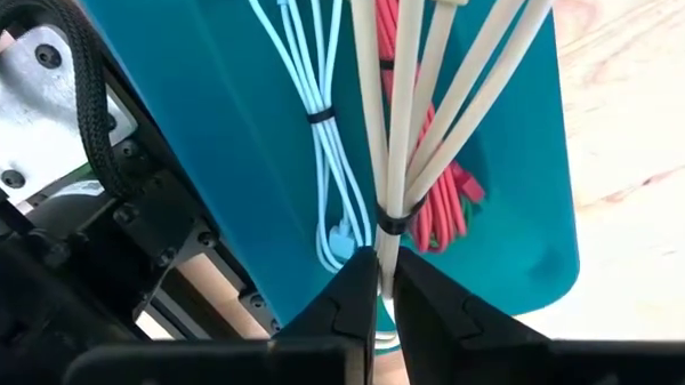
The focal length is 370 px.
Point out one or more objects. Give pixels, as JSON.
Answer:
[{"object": "bin", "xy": [207, 157]}, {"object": "red cable", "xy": [442, 202]}, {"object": "light blue cable", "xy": [320, 121]}, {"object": "black tie", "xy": [391, 224]}]

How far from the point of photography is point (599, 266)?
23.6cm

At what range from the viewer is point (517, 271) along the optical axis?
16.4 cm

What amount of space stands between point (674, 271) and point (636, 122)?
0.119 meters

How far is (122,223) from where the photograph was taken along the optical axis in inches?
4.96

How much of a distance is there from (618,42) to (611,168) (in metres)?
0.068

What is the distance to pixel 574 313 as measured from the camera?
10.08 inches

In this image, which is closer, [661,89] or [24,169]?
[24,169]

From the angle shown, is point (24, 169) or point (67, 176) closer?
point (67, 176)

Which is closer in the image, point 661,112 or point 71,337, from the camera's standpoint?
point 71,337

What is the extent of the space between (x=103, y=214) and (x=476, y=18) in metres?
0.165

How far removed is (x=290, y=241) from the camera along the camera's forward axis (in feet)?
0.632

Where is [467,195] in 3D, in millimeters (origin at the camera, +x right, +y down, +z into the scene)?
(59, 2, 174)

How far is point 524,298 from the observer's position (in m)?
0.160

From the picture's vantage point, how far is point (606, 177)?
20.6cm

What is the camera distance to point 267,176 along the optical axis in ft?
0.615

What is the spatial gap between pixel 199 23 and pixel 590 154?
0.678 ft

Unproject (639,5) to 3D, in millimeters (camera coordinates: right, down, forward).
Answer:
(134, -85, 164)
